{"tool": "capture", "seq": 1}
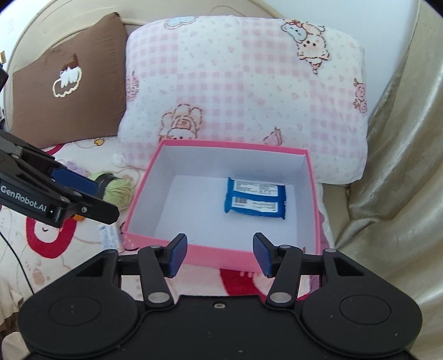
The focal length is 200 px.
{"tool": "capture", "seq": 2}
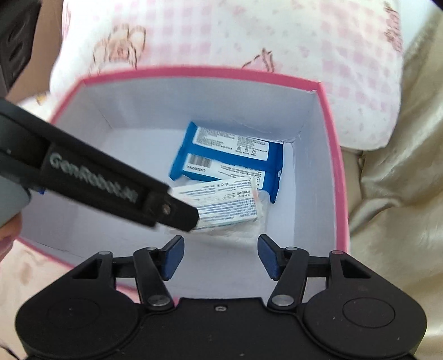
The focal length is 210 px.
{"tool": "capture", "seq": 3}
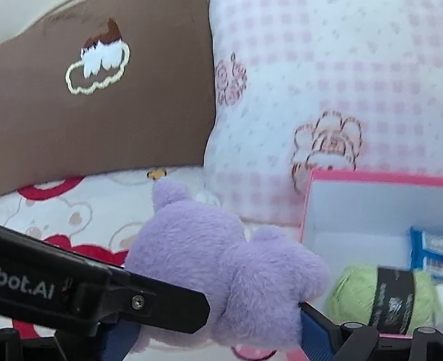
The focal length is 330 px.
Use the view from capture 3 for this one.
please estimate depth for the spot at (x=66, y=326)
Its depth is about 2.9 inches.

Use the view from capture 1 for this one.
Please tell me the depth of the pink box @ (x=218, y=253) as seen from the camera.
10.8 inches, roughly.

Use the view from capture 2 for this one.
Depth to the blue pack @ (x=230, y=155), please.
Somewhere near 9.5 inches.

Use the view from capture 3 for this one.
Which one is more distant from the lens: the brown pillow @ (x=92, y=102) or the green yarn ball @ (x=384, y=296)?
Farther: the brown pillow

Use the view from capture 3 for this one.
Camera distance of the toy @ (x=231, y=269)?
About 5.2 inches from the camera.

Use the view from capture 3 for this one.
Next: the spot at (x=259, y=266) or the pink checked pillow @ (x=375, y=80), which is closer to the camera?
The spot at (x=259, y=266), I think.

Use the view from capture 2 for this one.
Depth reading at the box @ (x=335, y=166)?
It's 5.5 inches away.

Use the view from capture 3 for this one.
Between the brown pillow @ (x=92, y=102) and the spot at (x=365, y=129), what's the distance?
17.5 inches or so.

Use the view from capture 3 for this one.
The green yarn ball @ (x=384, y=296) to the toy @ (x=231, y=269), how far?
Around 8.8 inches.

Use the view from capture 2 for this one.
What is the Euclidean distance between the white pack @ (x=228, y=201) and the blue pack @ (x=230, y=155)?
roughly 3.0 inches

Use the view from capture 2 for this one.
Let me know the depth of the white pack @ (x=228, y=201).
The white pack @ (x=228, y=201) sits about 7.1 inches away.

